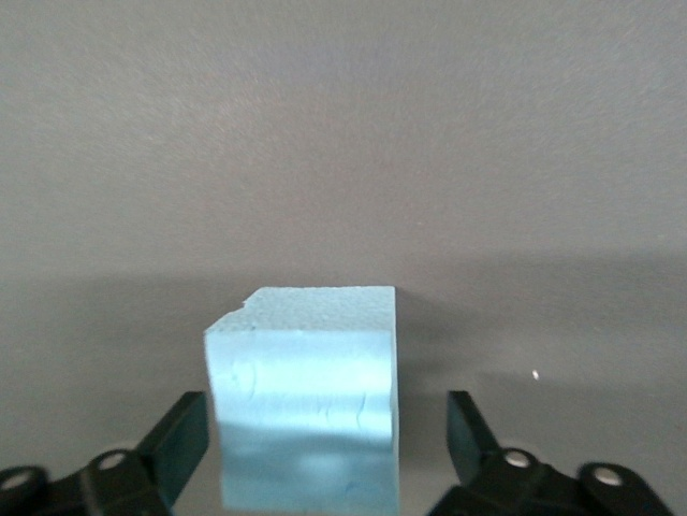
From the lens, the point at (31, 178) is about 18.0 centimeters away.
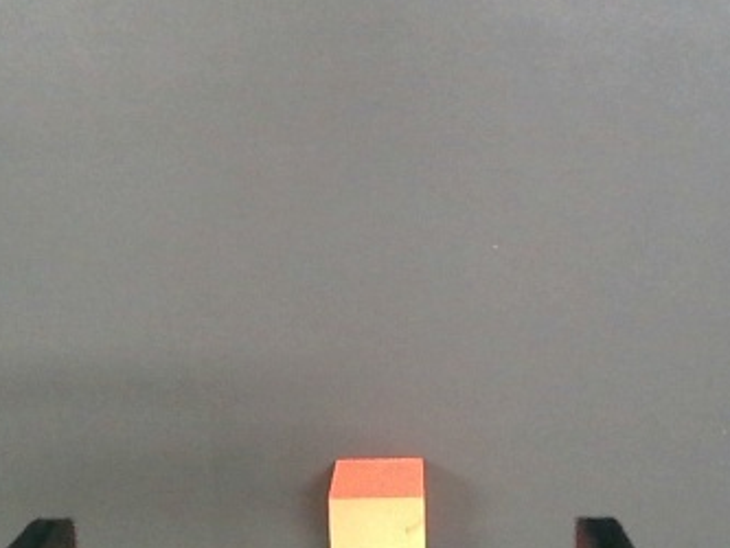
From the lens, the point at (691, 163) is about 54.5 centimeters away.
